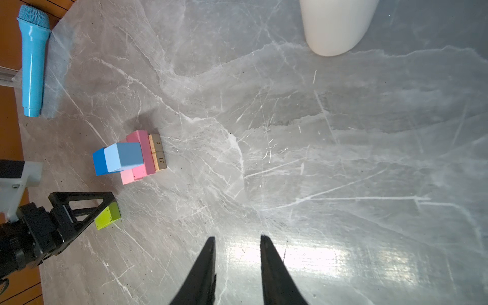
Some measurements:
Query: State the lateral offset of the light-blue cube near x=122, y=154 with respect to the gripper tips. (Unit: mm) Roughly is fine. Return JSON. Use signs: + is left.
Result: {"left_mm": 140}
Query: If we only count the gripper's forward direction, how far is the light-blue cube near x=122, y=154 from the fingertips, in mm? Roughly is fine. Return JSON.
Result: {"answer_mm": 125}
